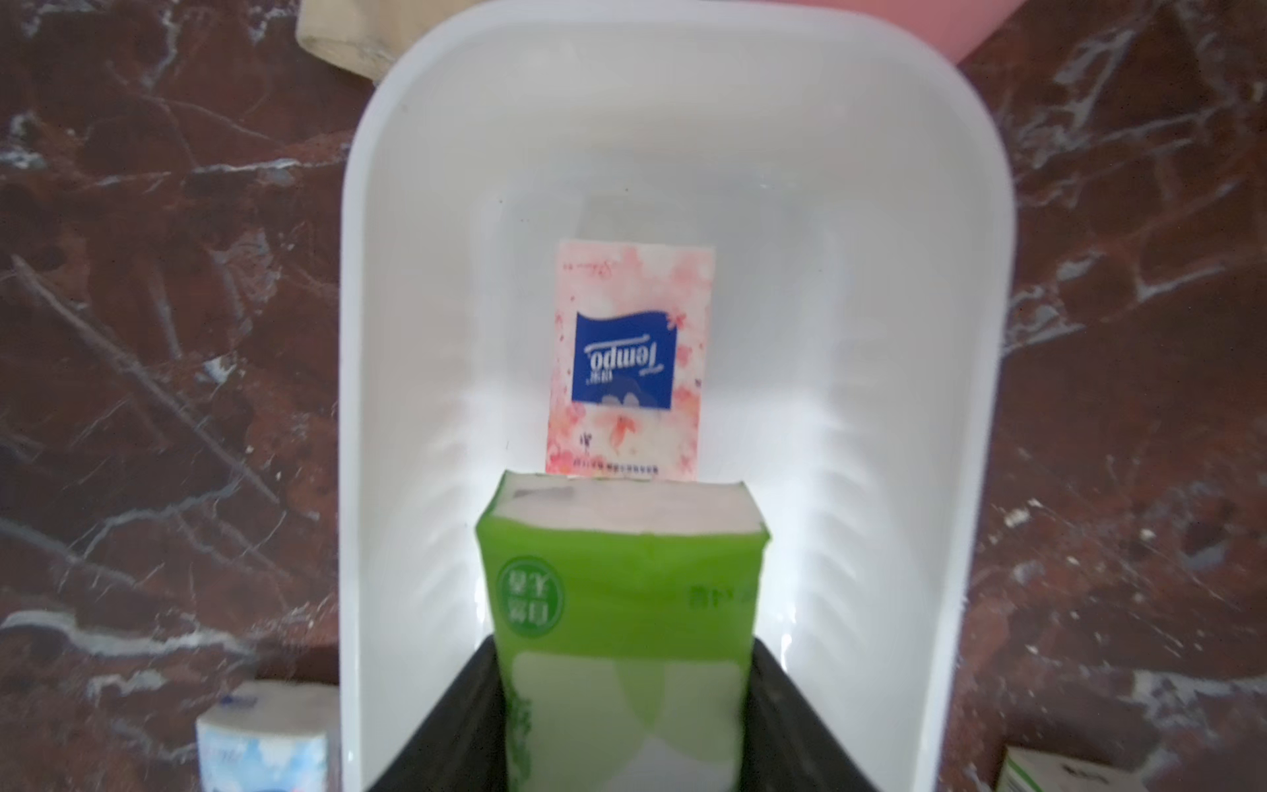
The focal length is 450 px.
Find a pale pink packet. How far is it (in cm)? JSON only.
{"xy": [631, 292], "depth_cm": 14.2}
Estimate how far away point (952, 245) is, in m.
0.12
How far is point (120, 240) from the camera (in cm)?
17.9
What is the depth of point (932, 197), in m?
0.12
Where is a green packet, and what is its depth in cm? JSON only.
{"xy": [622, 567], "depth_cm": 7.2}
